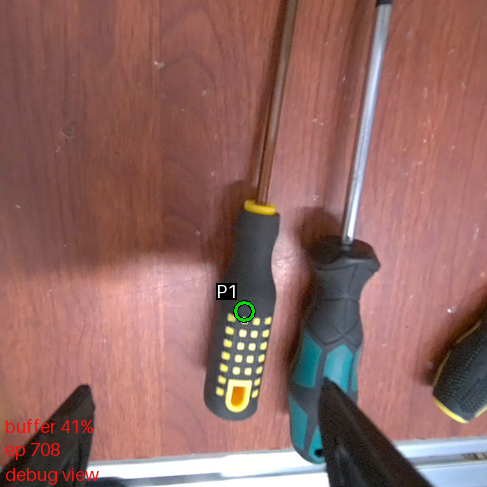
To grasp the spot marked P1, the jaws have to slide right.
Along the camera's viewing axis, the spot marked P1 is fourteen centimetres out.
